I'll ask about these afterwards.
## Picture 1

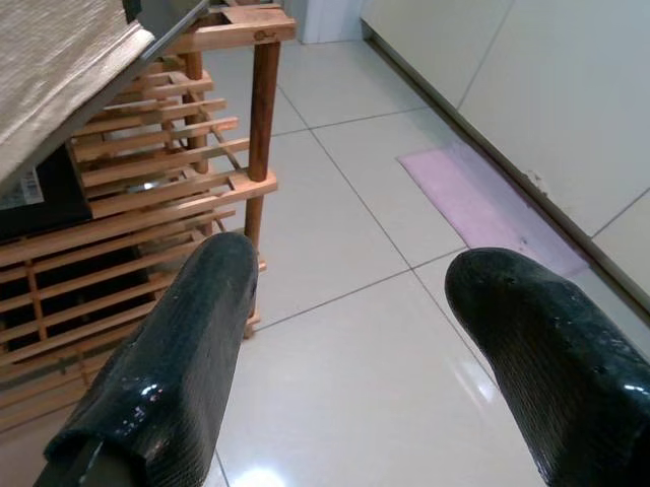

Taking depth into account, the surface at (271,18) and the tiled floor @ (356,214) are 65.3 centimetres apart.
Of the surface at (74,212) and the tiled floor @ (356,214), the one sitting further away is the tiled floor @ (356,214).
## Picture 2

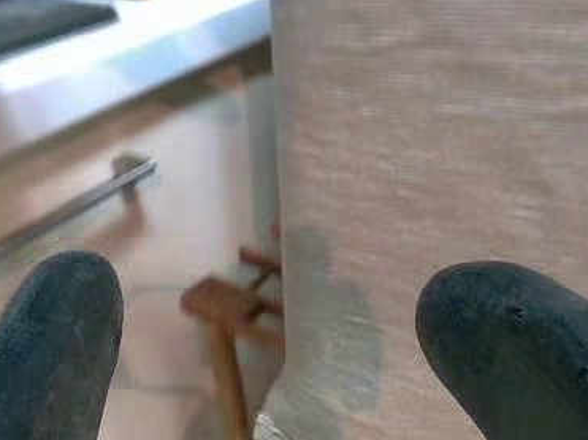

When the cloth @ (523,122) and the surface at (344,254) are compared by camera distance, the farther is the surface at (344,254).
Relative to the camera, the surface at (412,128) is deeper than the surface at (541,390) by 18.8 centimetres.
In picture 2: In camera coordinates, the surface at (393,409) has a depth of 32.1 centimetres.
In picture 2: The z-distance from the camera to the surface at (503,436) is 8.8 centimetres.
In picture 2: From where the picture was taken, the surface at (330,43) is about 26.0 centimetres away.
